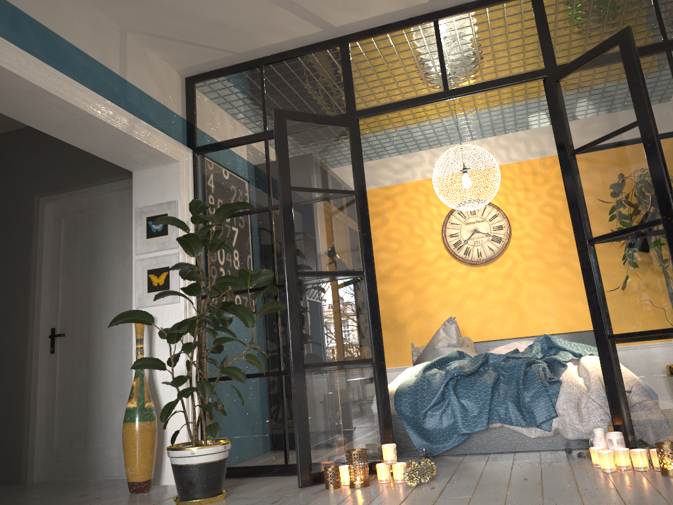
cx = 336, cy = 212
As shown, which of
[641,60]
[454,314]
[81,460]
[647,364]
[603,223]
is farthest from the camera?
[454,314]

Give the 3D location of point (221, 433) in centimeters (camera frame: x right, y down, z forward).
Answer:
(-78, 149, 393)

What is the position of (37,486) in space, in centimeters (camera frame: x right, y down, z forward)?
(-220, 202, 429)

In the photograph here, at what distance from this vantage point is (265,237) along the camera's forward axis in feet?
13.6

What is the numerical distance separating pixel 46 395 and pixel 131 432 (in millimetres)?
1505

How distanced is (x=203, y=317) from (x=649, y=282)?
2.49 meters

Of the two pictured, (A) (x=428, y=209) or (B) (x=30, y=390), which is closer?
(B) (x=30, y=390)

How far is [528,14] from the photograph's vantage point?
3.90 meters

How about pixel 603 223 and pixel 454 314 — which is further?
pixel 454 314

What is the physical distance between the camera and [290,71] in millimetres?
4394

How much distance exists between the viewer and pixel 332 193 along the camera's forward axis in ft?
12.7

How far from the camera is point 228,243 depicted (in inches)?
167

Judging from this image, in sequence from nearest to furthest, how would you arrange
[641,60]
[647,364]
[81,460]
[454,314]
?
1. [647,364]
2. [641,60]
3. [81,460]
4. [454,314]

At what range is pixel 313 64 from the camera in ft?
14.3

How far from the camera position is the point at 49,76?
318cm

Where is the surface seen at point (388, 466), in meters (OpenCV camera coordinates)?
(0.29, 1.39, 3.19)

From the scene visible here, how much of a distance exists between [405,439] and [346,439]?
2.49ft

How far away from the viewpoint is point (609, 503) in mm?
2366

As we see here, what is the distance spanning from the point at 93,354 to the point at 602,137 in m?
4.03

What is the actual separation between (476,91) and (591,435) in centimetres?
225

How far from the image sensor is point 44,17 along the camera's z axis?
3.27 meters

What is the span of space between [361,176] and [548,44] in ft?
4.91

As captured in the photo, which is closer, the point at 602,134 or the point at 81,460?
the point at 602,134
